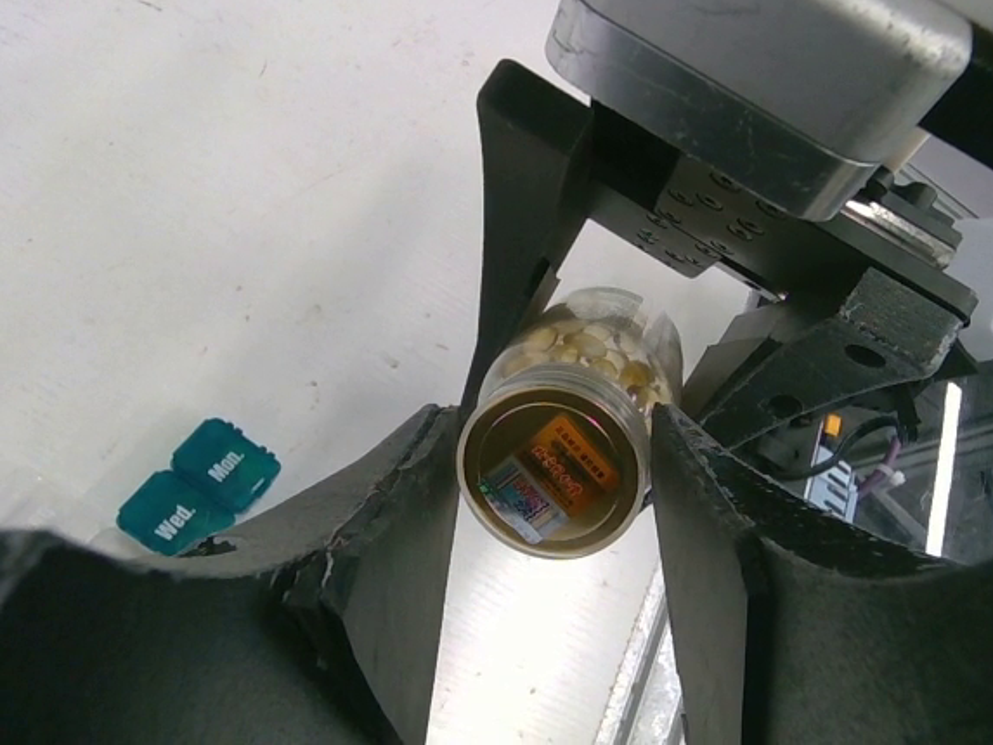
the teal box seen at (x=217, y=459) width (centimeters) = 3.9
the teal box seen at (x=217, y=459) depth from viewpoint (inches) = 11.6
